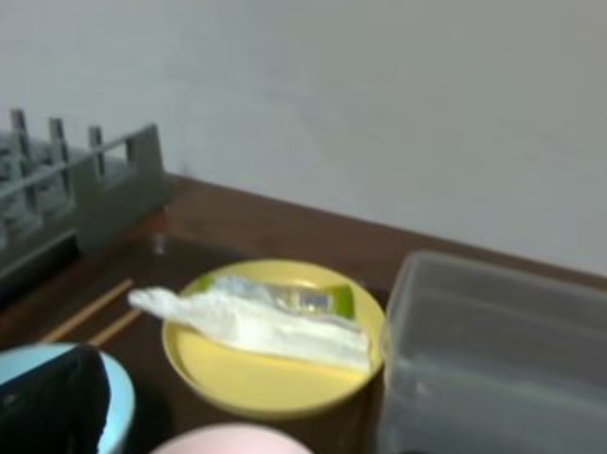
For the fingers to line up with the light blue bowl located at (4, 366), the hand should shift 23.1 cm left.
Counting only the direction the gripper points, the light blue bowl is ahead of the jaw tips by 19.0 cm.
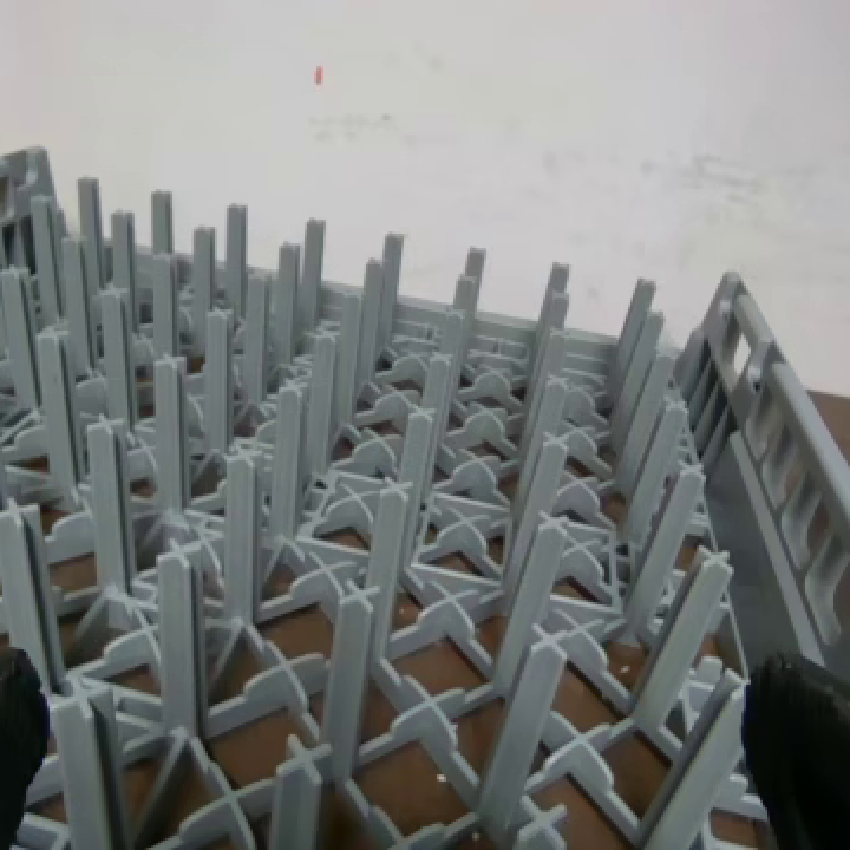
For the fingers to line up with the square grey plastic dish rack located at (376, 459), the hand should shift 0.5 cm left.
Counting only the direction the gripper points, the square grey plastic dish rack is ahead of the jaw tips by 28.7 cm.
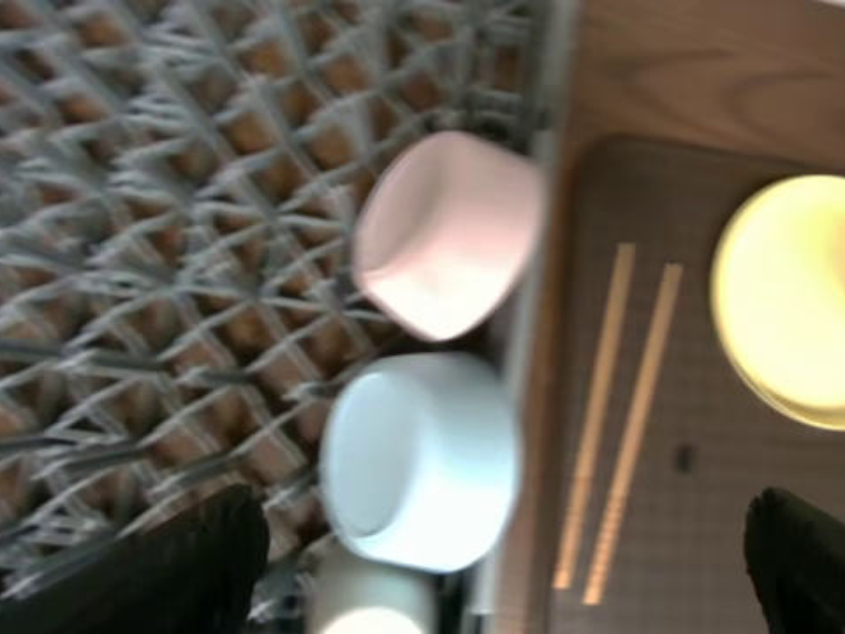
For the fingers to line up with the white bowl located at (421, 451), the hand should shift 3.5 cm left.
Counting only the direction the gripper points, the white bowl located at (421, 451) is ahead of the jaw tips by 13.6 cm.
